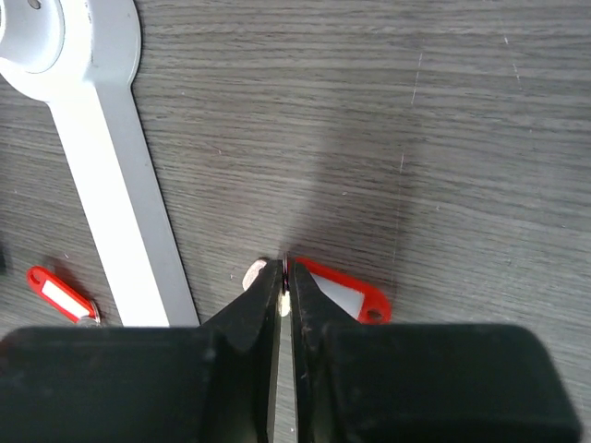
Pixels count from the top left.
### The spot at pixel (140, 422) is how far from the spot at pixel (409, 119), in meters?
Around 0.120 m, point to point.

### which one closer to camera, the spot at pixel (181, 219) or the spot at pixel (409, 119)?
The spot at pixel (409, 119) is closest.

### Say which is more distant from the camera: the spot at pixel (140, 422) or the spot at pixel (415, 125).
My answer is the spot at pixel (415, 125).

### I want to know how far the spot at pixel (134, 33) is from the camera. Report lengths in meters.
The camera is 0.146 m from the spot at pixel (134, 33).

